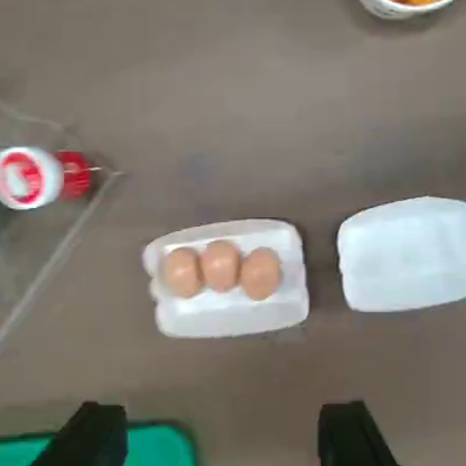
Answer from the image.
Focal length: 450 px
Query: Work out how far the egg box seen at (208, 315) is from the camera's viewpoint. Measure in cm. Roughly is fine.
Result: About 52 centimetres
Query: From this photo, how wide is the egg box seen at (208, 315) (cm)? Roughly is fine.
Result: About 17 centimetres
